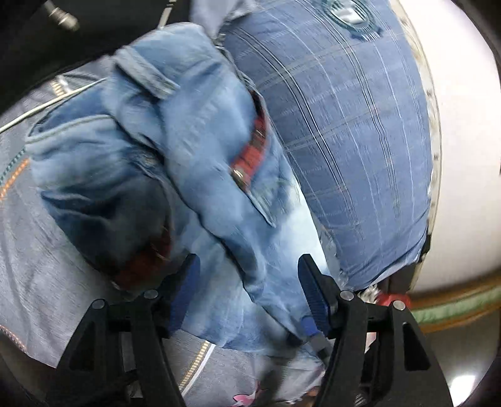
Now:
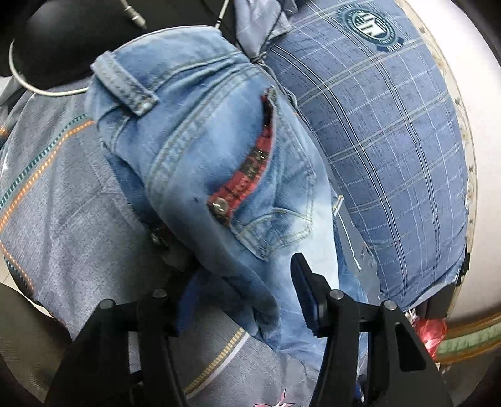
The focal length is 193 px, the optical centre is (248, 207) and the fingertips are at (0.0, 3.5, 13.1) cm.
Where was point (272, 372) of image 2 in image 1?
[242, 369]
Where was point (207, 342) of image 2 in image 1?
[179, 356]
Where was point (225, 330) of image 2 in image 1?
[192, 345]
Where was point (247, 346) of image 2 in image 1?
[215, 352]
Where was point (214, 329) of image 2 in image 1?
[182, 346]
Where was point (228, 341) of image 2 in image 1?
[197, 353]
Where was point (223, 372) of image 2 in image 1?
[199, 377]
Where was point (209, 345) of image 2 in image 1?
[181, 359]
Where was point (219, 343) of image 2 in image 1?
[190, 356]
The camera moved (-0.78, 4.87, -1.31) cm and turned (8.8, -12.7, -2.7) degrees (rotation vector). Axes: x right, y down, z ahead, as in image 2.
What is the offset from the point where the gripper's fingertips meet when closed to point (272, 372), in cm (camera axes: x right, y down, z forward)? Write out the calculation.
In image 1: (242, 369)
Lens distortion: too large to triangulate
Estimated depth ≈ 18.2 cm
Right of the camera ≈ 3.1 cm
Down from the camera ≈ 21.5 cm
Offset = (right, down, depth) - fingertips = (3.1, 21.5, 18.2) - (0.0, 3.5, 13.1) = (3.1, 18.0, 5.1) cm
Between the fingers? no
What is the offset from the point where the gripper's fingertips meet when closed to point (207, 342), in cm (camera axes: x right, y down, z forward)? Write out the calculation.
In image 1: (179, 356)
Lens distortion: too large to triangulate
Estimated depth ≈ 14.5 cm
Right of the camera ≈ -3.8 cm
Down from the camera ≈ 12.5 cm
Offset = (right, down, depth) - fingertips = (-3.8, 12.5, 14.5) - (0.0, 3.5, 13.1) = (-3.8, 9.0, 1.4) cm
Between the fingers? no
